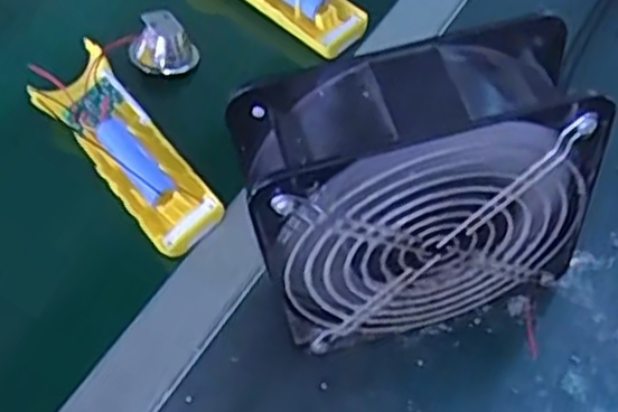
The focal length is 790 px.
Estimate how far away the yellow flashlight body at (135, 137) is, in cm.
46.6
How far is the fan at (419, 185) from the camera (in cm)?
36.5
